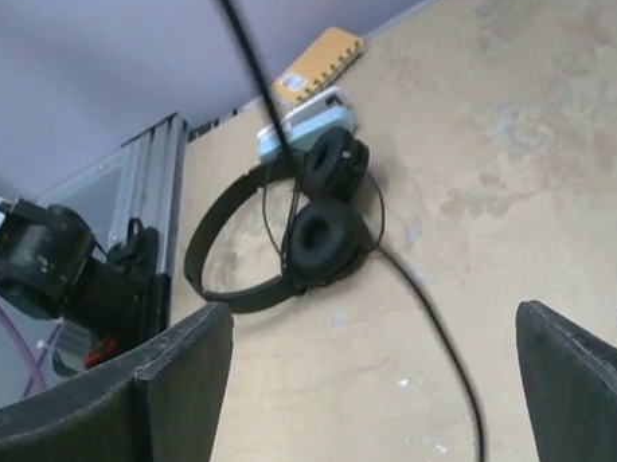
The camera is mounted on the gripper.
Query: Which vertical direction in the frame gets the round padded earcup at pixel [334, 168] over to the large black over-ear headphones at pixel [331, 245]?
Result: down
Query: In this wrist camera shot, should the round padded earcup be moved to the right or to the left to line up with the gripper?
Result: right
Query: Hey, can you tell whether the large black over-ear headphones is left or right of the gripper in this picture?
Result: left
